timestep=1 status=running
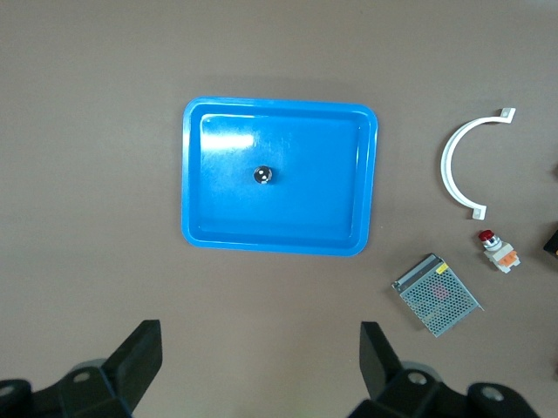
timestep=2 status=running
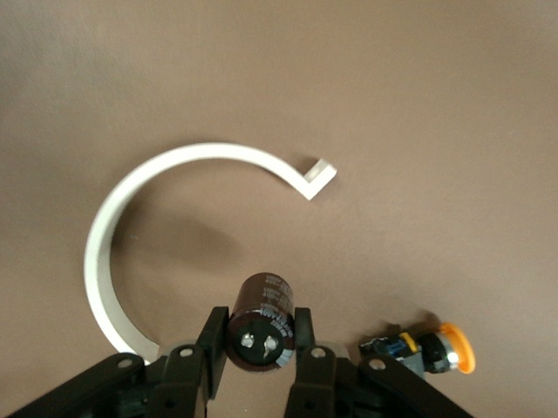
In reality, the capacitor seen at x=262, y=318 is one inch wide.
